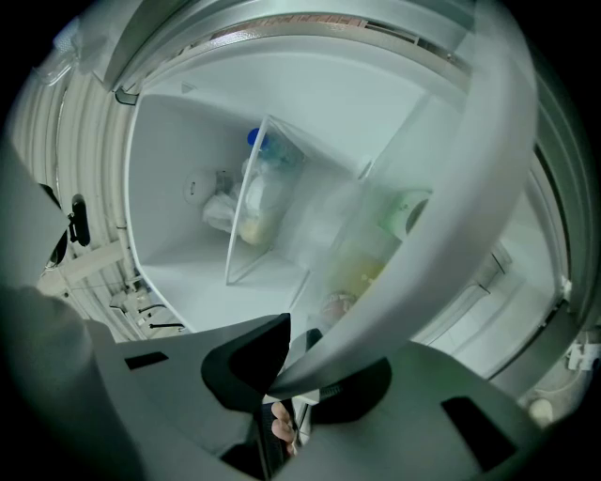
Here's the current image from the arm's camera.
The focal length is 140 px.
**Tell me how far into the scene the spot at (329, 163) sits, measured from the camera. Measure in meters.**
Looks like 0.418 metres.

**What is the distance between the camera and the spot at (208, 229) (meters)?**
Looks like 0.471 metres.

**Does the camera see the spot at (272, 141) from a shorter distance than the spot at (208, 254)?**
Yes

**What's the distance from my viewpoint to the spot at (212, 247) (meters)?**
I'd estimate 0.471 metres.

